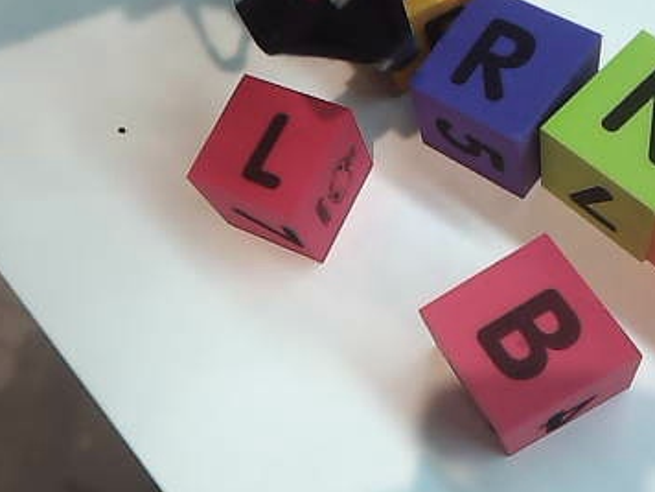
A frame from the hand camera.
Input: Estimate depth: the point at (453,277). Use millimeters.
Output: 345 mm.
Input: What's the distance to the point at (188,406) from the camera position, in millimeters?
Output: 352 mm.
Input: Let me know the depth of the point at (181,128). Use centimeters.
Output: 40.3 cm.
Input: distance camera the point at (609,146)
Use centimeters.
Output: 29.6 cm.
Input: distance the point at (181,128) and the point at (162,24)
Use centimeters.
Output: 6.3 cm.
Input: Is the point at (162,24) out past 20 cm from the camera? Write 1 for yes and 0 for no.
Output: 1
